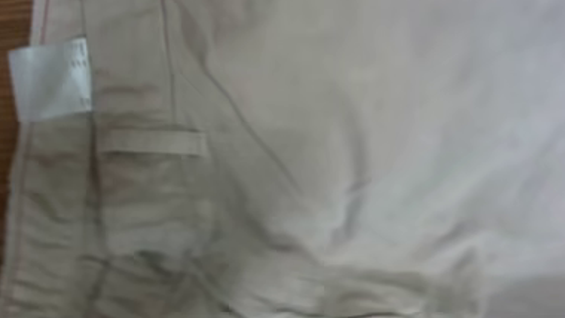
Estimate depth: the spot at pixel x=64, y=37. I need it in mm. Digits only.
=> 244
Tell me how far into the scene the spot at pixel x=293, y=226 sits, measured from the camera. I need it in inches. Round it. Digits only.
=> 11
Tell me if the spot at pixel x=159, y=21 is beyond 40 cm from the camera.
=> nope
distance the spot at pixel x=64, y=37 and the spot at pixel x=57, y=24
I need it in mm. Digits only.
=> 7
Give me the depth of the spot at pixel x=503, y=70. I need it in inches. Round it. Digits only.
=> 11
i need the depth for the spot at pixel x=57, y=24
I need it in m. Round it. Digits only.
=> 0.24
